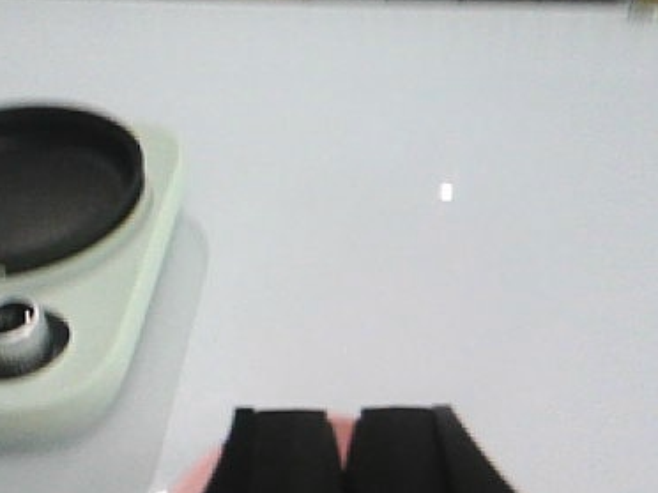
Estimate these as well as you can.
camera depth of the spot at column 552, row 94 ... 0.742 metres
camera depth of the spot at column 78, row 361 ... 0.429 metres
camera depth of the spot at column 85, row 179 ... 0.558 metres
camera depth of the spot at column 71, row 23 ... 0.861 metres
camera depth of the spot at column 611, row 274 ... 0.566 metres
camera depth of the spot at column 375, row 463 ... 0.103 metres
